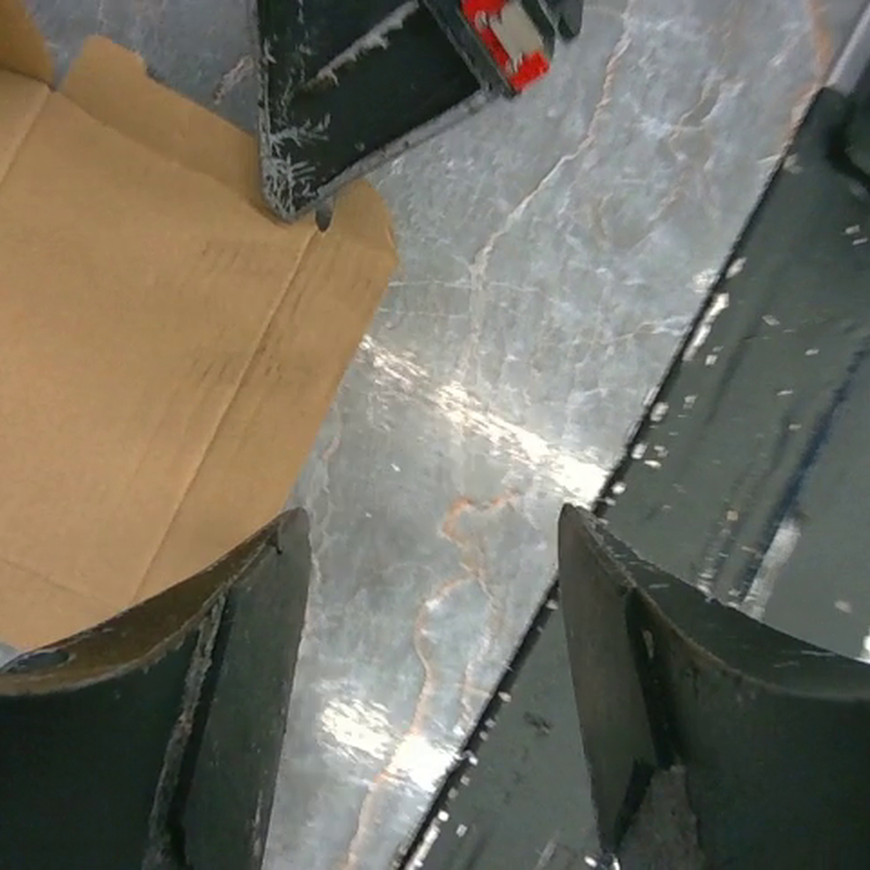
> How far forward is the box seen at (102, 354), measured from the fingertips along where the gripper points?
66 millimetres
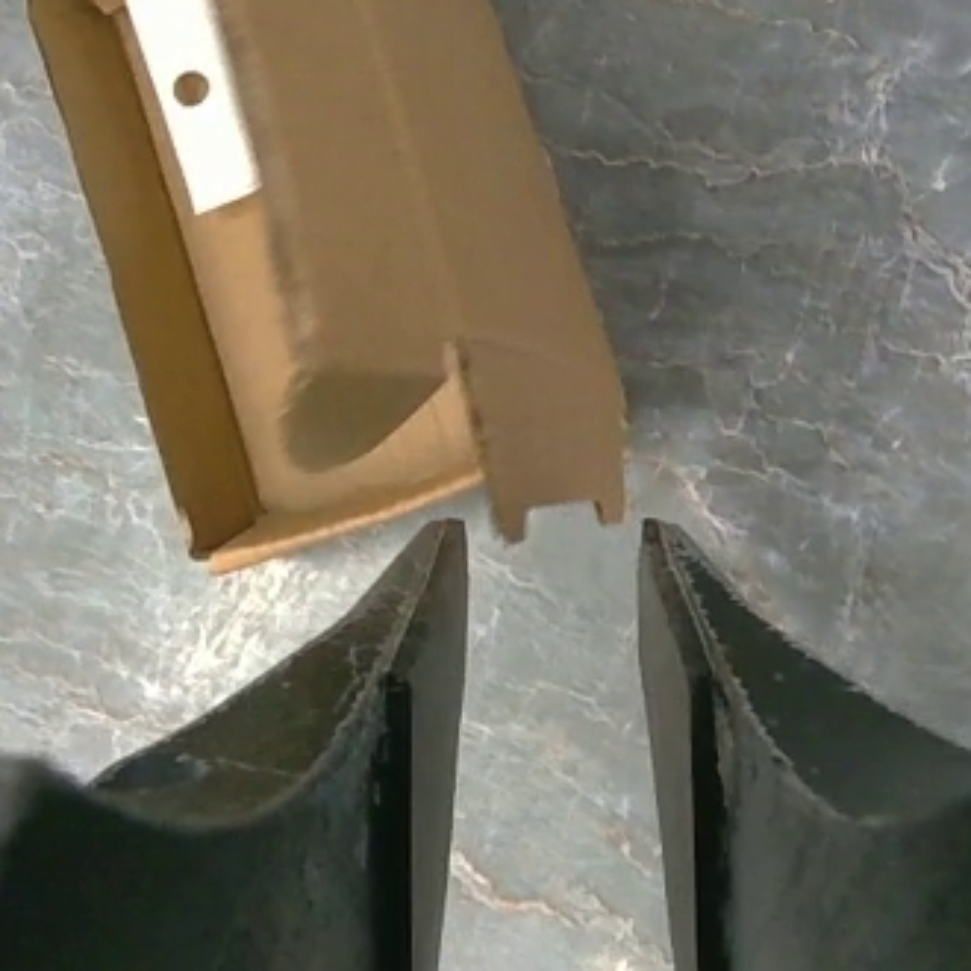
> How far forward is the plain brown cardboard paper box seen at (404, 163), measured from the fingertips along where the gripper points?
22 millimetres
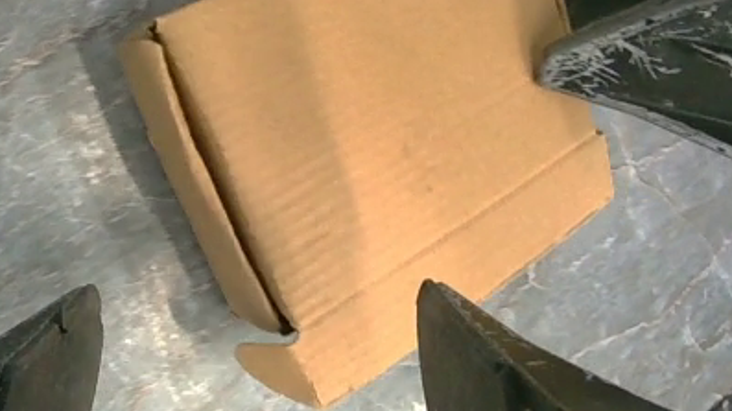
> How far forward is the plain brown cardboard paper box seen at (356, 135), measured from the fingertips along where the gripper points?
53 millimetres
